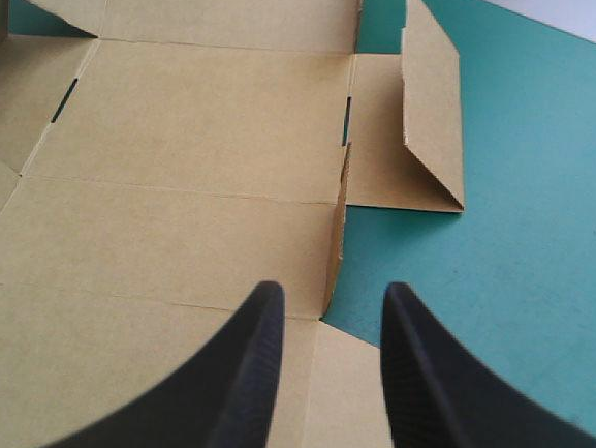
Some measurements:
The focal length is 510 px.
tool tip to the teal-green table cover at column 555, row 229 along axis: 264 millimetres
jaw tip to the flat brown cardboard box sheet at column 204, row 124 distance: 381 millimetres
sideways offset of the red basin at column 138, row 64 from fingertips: Red basin not found
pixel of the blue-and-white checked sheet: No blue-and-white checked sheet visible
